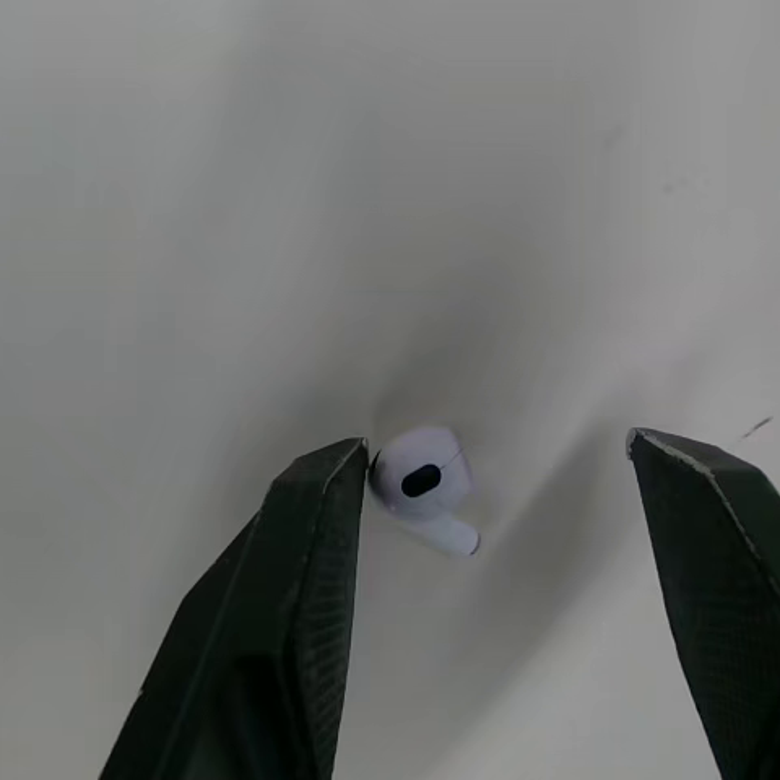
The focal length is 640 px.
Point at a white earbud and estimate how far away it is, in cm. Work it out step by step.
Pixel: (421, 480)
Opposite edges: (380, 500), (472, 488)
Apparent span = sqrt((472 - 380)**2 + (500 - 488)**2) = 93 px
True span ~ 1.5 cm
Depth = focal length * true span / apparent span = 640 * 1.5 / 93 = 10.3 cm
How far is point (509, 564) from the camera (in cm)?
11.7
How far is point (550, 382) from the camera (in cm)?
10.8
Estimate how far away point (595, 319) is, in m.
0.106
